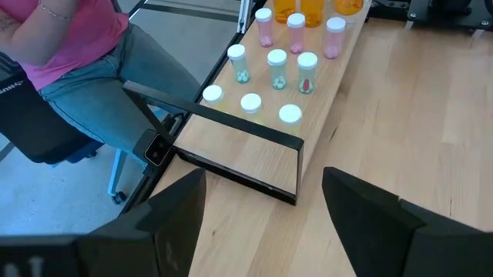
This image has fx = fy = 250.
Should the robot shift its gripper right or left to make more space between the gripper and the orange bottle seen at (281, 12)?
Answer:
left
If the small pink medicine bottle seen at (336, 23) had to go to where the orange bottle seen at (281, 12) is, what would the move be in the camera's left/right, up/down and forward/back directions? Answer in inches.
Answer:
2.6 inches left; 2.6 inches up; 3.9 inches forward
